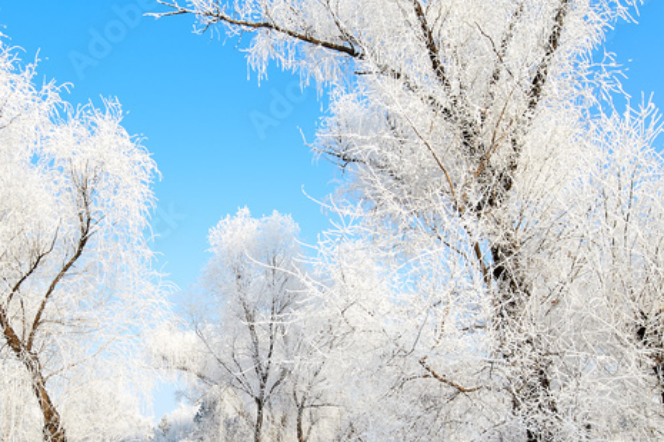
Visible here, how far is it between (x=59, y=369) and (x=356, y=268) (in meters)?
6.61

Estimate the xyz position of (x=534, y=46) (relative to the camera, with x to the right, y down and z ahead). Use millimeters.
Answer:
(2139, -1872, 7491)

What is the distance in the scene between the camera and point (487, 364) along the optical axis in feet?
19.5

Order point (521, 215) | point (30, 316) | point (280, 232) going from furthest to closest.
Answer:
point (280, 232), point (30, 316), point (521, 215)

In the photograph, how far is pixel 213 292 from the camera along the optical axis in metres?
19.9

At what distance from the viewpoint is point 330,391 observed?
704 cm

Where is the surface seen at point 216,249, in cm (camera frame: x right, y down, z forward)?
(-394, 98, 2013)

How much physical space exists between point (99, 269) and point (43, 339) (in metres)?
1.53

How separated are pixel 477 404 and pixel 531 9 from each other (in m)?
4.43

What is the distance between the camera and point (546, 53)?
7405 millimetres

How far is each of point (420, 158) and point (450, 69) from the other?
1.00 metres

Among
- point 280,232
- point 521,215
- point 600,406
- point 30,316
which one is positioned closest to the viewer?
point 600,406

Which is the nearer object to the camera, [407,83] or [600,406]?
[600,406]

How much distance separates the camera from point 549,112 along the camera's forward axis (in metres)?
7.24

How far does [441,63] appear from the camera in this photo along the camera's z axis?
290 inches

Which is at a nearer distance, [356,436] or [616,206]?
[616,206]

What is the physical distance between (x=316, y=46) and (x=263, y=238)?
1260cm

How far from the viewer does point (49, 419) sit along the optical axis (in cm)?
920

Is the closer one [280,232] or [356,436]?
[356,436]

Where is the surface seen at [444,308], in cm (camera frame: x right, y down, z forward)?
(90, 75, 537)

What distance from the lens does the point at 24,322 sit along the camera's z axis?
9.38m

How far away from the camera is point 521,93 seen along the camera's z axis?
7243mm

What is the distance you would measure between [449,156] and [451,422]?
9.58 feet
